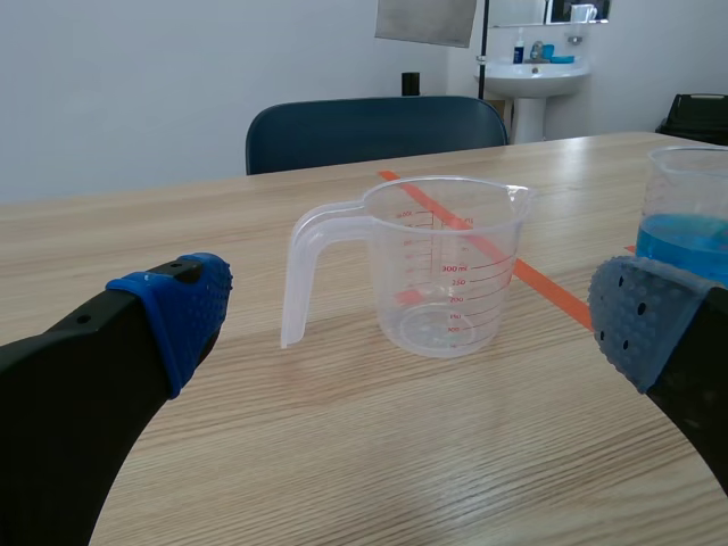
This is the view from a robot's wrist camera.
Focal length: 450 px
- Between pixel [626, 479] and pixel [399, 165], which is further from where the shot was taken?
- Pixel [399, 165] sits farther back.
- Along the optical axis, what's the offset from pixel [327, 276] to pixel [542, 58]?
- Pixel [542, 58] is 198.8 centimeters farther back.
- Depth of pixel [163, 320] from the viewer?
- 8.7 centimeters or so.
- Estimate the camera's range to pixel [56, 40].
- Roughly 123.1 centimeters.
